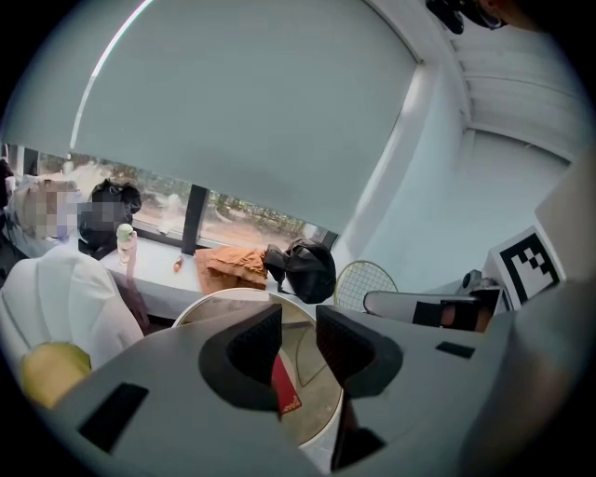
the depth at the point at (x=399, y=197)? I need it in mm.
740
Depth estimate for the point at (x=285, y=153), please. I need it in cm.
59.3
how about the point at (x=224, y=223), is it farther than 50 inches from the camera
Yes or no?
no
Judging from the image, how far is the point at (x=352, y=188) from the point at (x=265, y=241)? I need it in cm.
71.1
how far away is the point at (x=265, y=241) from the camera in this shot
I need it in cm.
104.5
